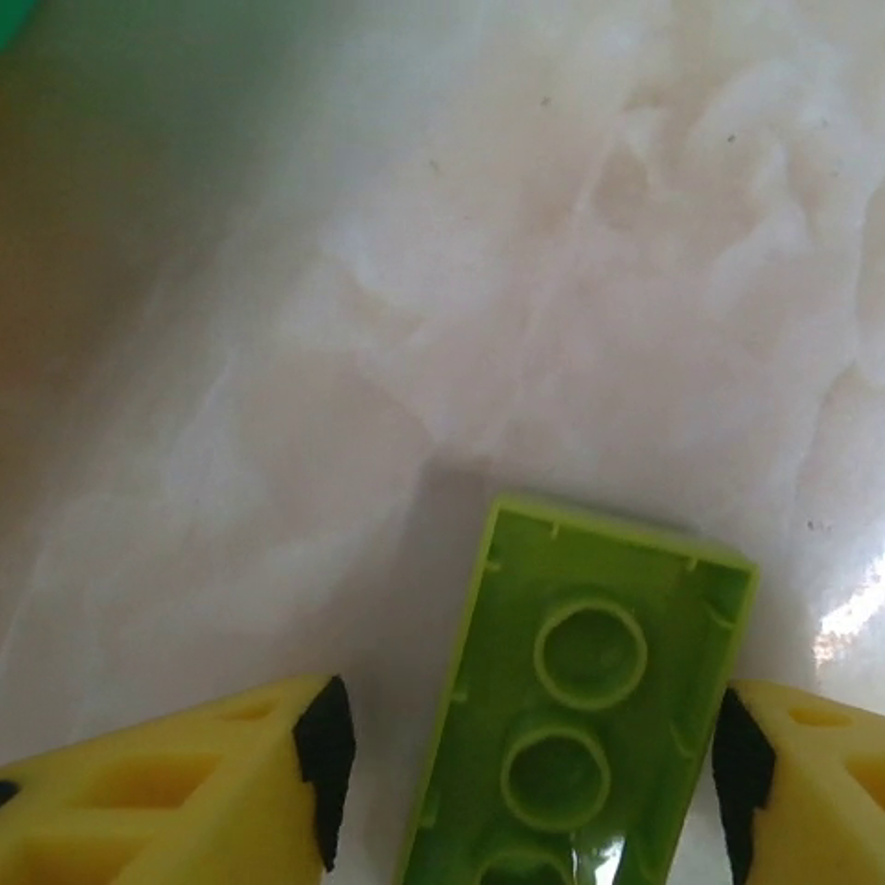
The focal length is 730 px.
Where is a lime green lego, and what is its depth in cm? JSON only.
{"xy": [594, 683], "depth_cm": 8.9}
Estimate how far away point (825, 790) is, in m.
0.064
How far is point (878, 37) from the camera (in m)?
0.089
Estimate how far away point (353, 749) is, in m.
0.094
